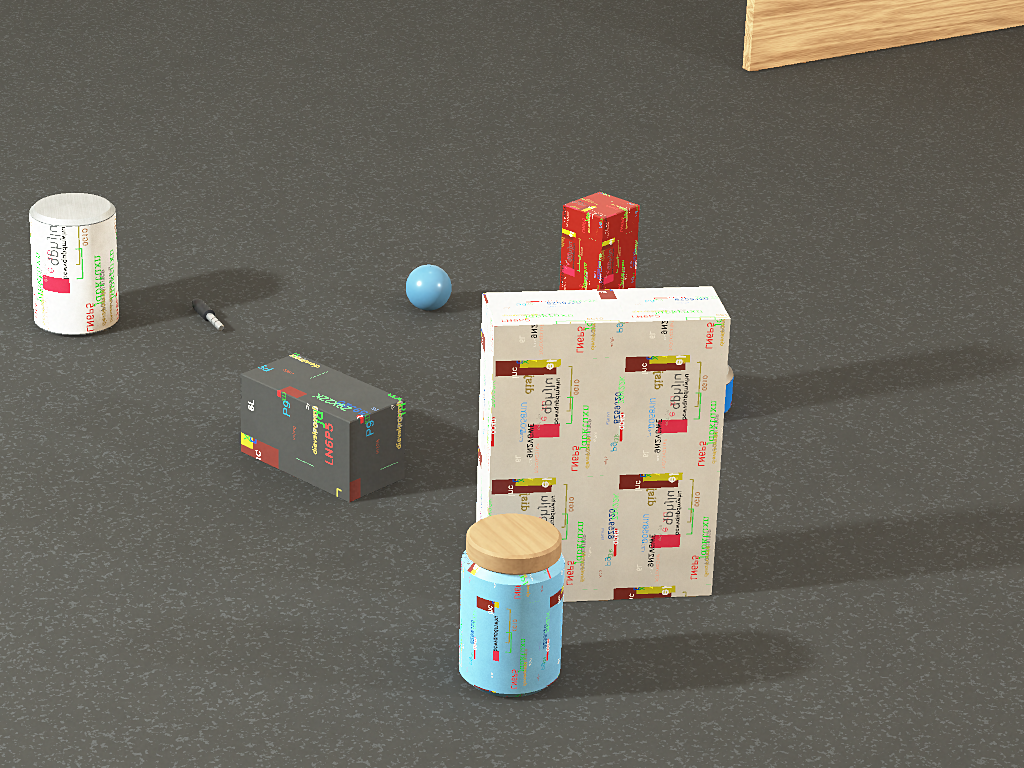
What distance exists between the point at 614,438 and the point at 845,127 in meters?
1.126

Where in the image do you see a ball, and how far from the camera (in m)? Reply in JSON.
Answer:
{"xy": [428, 287], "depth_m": 2.425}

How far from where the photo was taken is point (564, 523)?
1.935 metres

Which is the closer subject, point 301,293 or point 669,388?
point 669,388

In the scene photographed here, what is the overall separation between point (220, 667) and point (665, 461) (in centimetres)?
34.5

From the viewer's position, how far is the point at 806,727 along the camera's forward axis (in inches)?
71.47

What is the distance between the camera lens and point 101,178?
273.7 cm

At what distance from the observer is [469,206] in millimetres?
2696

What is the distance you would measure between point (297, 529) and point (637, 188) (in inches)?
32.37

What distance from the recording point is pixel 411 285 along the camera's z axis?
243.1 centimetres

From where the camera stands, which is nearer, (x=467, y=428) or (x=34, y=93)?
(x=467, y=428)

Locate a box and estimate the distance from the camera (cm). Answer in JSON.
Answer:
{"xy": [323, 426], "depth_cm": 209.1}

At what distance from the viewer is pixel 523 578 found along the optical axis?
5.903 ft

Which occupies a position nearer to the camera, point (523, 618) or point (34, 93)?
point (523, 618)

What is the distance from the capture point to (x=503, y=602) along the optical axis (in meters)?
1.803

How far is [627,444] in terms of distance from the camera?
6.286 ft

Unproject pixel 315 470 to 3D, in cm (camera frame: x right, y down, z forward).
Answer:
(-15.3, 6.7, 211.3)

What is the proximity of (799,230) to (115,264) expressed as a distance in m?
0.695

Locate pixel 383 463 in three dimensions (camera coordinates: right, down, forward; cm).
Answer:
(-10.0, 6.2, 211.2)
